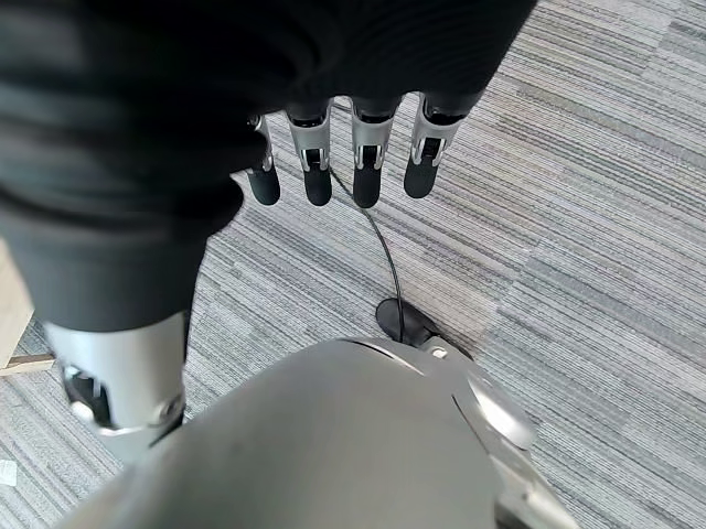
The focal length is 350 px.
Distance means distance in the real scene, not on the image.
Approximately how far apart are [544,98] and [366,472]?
62.9 centimetres

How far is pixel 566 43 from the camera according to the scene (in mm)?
530

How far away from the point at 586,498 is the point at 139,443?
624mm

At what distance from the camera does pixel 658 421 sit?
468 millimetres

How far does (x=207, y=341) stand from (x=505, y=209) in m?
0.555

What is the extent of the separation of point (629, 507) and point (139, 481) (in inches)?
25.76

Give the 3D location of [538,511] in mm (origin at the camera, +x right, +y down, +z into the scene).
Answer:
(71, 81, 121)

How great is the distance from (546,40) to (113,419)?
0.719 m

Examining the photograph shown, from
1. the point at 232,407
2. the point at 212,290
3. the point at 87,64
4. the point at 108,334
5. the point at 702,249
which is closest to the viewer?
the point at 87,64

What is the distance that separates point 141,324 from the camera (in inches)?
2.60

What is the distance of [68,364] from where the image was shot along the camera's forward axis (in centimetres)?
7.0

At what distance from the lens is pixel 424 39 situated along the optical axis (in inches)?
2.76

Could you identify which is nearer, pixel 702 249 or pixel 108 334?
pixel 108 334

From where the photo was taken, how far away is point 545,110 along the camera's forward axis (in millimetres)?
529

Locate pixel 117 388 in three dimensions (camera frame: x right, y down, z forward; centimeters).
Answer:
(-4.6, 2.3, 7.3)

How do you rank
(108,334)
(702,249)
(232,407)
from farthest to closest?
(702,249) > (232,407) > (108,334)

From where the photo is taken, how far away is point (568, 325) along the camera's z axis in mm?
501

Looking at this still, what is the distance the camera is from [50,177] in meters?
0.049

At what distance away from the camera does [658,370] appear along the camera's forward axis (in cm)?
47.1

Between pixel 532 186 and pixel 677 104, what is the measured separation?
8.62 inches

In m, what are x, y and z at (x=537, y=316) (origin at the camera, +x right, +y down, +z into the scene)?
(0.298, 0.054, 0.512)

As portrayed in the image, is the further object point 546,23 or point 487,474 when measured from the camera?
point 546,23

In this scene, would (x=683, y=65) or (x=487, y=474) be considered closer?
(x=487, y=474)
